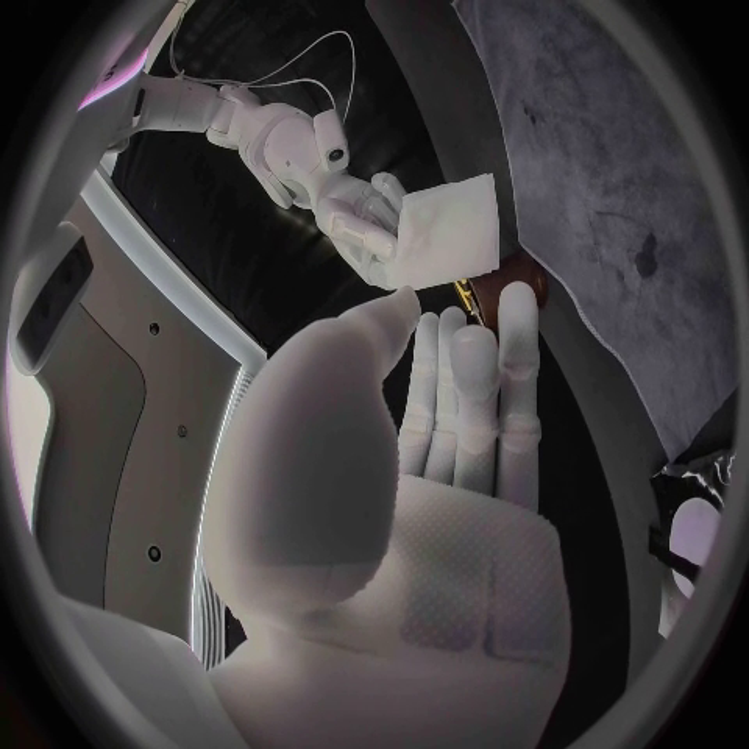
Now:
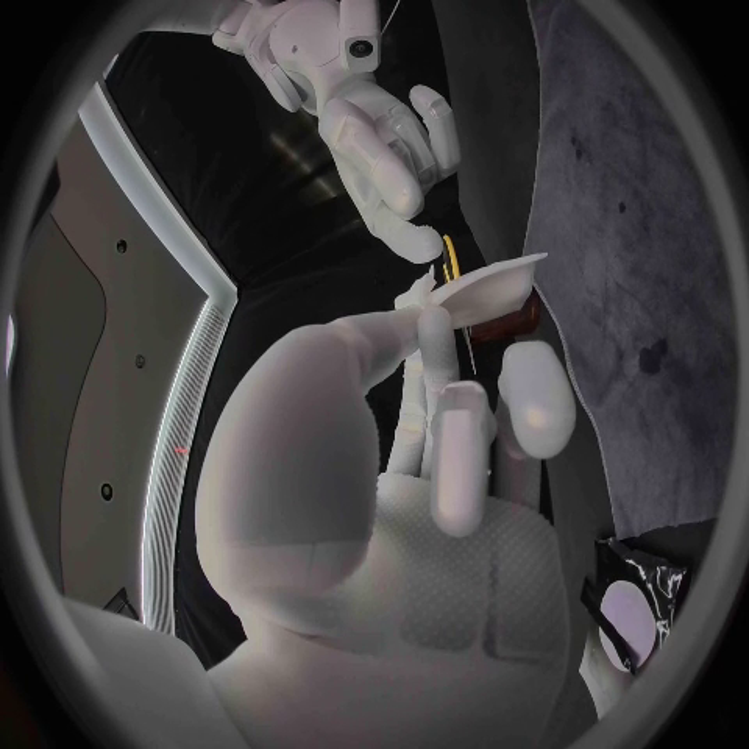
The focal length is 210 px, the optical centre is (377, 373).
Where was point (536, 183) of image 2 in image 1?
[510, 164]
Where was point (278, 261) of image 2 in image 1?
[302, 319]
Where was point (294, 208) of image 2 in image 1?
[308, 267]
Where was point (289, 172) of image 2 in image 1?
[296, 237]
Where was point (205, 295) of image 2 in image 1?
[238, 364]
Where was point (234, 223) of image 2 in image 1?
[256, 293]
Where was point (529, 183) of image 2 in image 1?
[506, 167]
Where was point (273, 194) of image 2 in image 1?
[288, 258]
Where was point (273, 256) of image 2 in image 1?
[297, 316]
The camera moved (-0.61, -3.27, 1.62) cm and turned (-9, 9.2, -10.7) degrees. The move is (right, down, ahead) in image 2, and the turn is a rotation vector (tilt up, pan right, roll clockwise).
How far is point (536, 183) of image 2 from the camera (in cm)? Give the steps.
In image 1: (510, 164)
Lens distortion: too large to triangulate
Depth by eye ≈ 17.5 cm
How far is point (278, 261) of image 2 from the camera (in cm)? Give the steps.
In image 1: (302, 319)
Lens distortion: too large to triangulate
Depth by eye ≈ 128.3 cm
